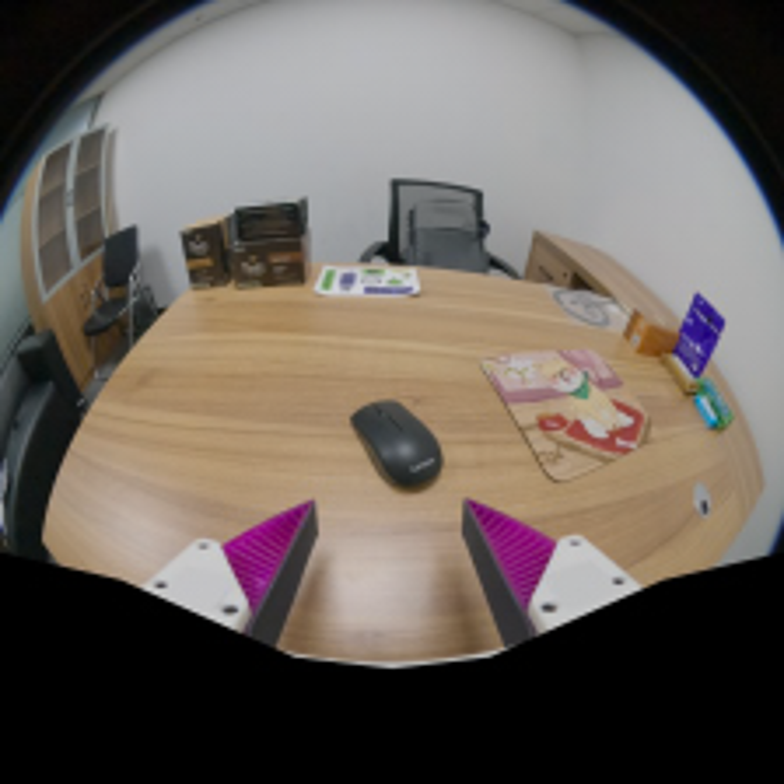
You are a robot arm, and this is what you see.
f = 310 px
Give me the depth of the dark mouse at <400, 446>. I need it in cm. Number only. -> 27.2
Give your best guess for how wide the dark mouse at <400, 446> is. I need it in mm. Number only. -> 57
